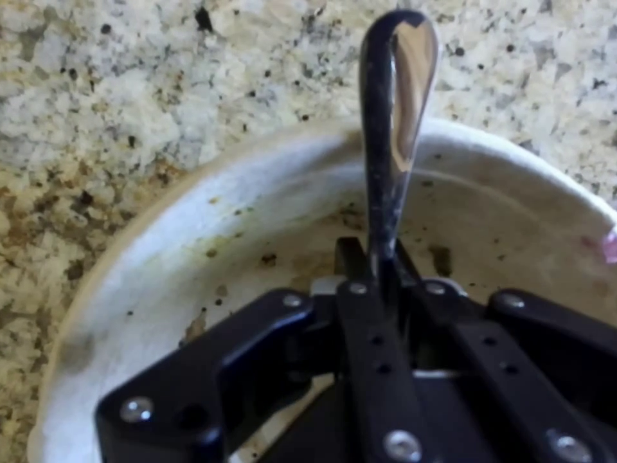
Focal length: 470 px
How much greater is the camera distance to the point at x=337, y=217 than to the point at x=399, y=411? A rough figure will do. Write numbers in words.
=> Ten centimetres.
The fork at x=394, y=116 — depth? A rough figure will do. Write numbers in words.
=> Thirteen centimetres.
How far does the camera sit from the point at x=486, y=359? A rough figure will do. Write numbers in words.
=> Nine centimetres.
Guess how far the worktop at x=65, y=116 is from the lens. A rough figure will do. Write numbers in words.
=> Twenty centimetres.
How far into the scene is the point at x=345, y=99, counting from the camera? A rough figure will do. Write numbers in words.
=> Twenty centimetres.
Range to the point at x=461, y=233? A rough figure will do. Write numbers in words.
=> Eighteen centimetres.
